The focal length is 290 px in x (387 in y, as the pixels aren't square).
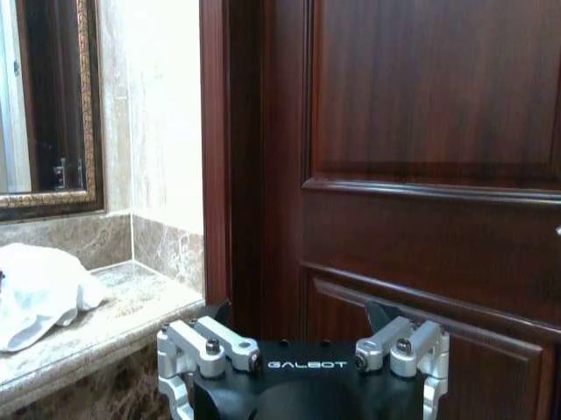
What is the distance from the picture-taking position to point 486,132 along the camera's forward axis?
1.325 ft

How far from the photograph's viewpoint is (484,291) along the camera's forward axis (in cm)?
41.5

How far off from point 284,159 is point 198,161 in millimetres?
203

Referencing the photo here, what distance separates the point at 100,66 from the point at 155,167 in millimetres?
250

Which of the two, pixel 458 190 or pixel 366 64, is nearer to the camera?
pixel 458 190

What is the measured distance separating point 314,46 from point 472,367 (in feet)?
1.629

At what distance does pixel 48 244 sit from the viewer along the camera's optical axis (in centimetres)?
70.3

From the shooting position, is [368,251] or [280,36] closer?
[368,251]

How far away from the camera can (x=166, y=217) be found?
0.749 meters

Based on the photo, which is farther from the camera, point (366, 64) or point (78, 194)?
point (78, 194)

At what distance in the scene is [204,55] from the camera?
587 mm

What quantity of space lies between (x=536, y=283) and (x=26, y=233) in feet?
3.238

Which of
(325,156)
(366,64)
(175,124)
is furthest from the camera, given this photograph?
(175,124)

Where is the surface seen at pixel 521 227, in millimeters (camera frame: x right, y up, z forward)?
(319, -12, 384)

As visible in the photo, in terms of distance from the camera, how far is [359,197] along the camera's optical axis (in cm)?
52.5

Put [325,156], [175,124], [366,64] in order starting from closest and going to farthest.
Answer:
[366,64], [325,156], [175,124]

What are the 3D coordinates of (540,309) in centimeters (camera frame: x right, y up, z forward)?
(33.7, -9.4, 37.8)

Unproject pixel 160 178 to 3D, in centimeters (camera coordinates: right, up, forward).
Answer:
(-33.5, 7.3, 76.7)

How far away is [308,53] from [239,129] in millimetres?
184

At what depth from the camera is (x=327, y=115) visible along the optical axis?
55.7cm

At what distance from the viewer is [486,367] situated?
0.418 meters

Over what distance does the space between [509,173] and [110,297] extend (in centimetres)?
77.2

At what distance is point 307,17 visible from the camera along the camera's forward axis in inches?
22.42
